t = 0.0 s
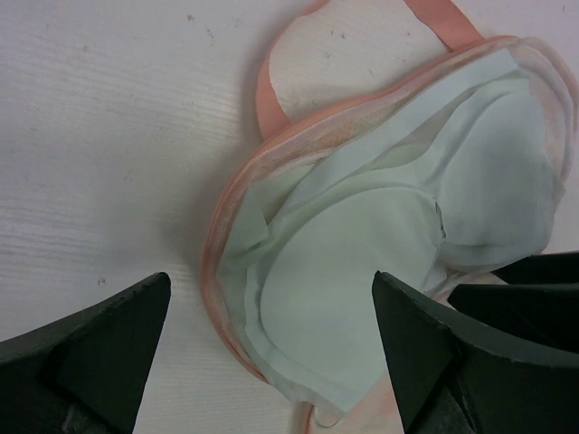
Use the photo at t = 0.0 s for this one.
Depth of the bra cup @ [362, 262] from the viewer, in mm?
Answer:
217 millimetres.
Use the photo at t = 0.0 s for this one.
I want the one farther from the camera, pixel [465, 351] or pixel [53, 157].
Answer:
Pixel [53, 157].
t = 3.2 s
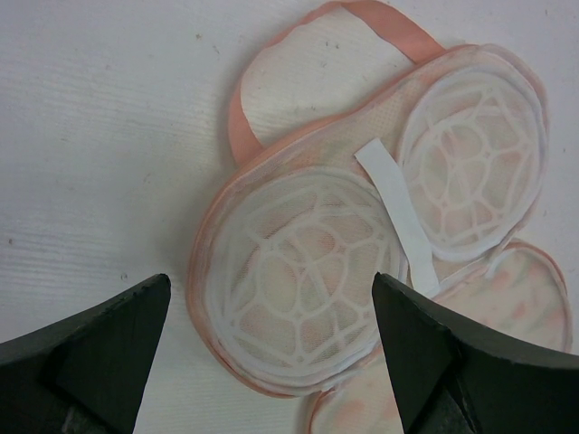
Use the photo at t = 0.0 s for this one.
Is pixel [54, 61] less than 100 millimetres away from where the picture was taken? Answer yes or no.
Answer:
No.
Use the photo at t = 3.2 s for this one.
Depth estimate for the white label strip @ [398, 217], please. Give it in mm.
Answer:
259 millimetres.
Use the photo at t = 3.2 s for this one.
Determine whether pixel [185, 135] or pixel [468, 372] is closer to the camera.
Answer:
Pixel [468, 372].
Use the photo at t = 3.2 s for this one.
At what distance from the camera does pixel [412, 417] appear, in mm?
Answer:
104 millimetres.
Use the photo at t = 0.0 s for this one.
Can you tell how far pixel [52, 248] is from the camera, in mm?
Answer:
185 millimetres.
